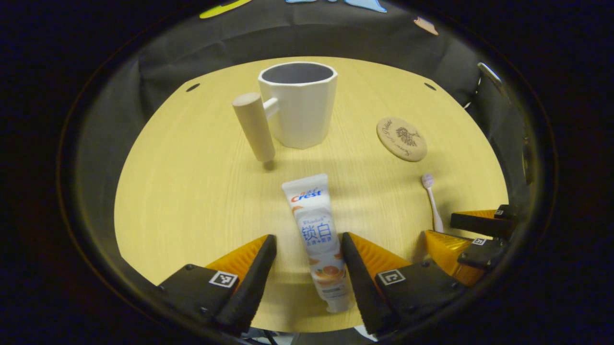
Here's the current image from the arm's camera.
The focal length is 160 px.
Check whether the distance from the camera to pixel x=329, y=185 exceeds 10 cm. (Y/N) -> Y
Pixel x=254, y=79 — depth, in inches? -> Roughly 12.2 in
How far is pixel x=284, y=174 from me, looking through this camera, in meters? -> Roughly 0.187 m
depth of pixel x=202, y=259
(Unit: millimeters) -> Roughly 132 mm
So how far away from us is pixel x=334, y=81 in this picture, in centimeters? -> Roughly 12.7 cm
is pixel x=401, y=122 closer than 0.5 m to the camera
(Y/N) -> Y
